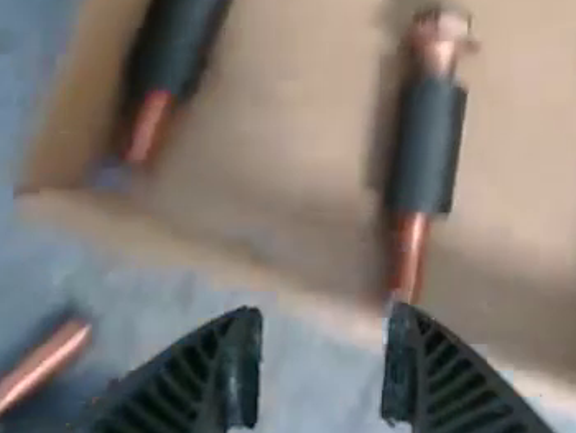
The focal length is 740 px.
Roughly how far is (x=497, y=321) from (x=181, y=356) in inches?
4.31

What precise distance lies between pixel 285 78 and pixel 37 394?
10.3 centimetres

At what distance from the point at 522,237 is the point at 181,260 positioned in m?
0.097

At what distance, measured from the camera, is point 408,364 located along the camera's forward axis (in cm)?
11.3

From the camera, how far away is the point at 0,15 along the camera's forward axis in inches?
7.76

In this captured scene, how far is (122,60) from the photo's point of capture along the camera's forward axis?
177mm

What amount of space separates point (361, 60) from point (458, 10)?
0.094 feet

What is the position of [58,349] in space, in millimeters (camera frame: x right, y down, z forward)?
(-58, 34, 192)

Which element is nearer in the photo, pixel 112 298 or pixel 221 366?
pixel 221 366

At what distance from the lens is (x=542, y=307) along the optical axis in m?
0.196

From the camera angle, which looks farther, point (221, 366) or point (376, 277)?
point (376, 277)

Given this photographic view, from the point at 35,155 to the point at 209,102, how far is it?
5.7 cm

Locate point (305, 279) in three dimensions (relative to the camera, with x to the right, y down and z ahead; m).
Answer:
(0.004, 0.015, 0.184)

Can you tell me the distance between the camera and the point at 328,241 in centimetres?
19.5

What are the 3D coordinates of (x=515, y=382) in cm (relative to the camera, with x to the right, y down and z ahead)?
(4.5, 3.3, 14.6)

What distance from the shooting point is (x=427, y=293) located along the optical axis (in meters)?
0.194

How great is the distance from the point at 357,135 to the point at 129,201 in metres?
0.061

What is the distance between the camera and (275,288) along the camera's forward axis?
146mm

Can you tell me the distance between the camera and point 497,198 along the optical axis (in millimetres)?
195

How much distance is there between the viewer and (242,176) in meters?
0.195

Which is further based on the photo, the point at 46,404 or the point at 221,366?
the point at 46,404
